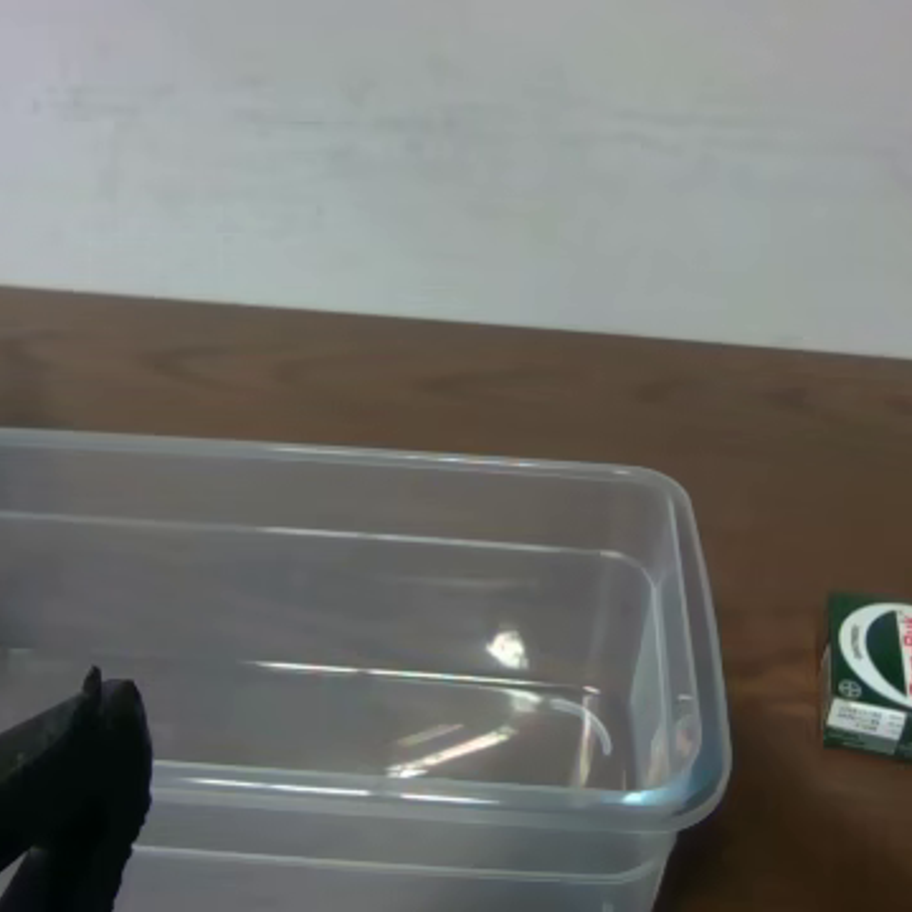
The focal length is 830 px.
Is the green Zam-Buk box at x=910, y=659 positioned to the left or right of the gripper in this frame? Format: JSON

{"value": "right"}

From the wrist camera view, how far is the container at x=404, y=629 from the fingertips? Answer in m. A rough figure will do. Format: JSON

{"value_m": 0.22}

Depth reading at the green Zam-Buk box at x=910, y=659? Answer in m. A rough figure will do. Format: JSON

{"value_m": 0.30}

